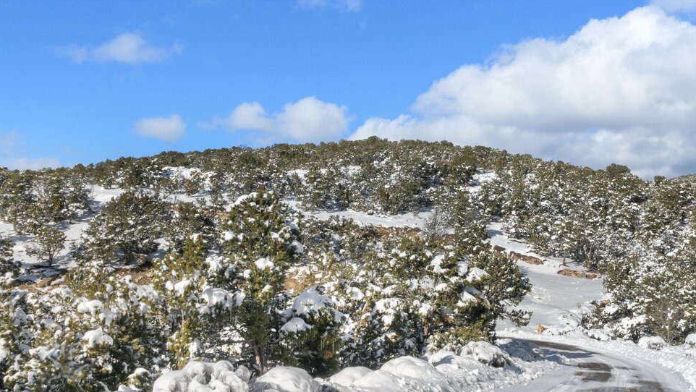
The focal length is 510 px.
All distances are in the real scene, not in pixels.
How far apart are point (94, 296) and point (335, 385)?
7409 mm

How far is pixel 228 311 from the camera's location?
1607cm

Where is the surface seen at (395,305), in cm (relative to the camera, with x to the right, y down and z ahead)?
(206, 466, 2176)

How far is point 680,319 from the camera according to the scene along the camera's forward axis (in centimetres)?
4324

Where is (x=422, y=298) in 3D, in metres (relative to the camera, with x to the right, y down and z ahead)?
(3.50, 4.79, 23.76)

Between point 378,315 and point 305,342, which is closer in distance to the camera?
point 305,342

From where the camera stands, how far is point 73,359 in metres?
12.2

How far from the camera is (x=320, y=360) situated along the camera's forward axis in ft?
62.2

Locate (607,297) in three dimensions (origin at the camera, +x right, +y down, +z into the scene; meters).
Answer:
(35.60, 14.07, 66.98)

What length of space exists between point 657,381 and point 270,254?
16.6 meters

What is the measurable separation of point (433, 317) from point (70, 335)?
15.1 m

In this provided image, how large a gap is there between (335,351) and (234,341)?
354 centimetres

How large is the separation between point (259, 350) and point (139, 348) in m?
4.47

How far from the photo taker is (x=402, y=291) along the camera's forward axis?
77.3 ft

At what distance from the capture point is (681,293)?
43161mm

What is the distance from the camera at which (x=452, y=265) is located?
78.9 ft

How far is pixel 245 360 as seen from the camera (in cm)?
1865

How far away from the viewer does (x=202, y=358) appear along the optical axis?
16461 millimetres

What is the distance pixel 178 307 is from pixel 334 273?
25.5 ft

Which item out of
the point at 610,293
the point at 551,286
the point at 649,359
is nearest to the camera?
the point at 649,359

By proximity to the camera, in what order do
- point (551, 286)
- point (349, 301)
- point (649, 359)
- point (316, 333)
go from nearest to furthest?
point (316, 333) → point (349, 301) → point (649, 359) → point (551, 286)

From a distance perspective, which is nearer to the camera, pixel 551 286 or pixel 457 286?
pixel 457 286
